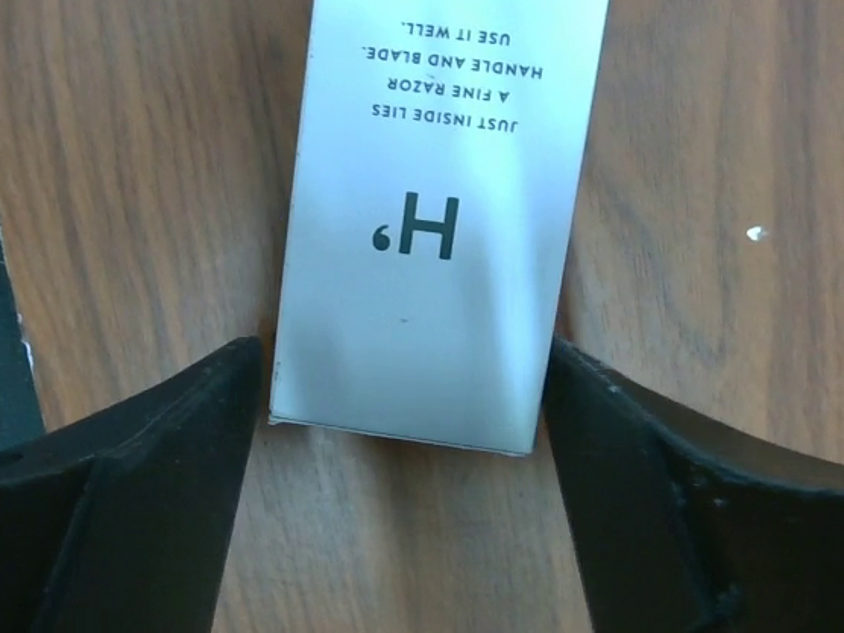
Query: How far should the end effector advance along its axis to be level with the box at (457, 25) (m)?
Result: 0.027 metres.
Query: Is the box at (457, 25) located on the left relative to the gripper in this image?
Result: No.
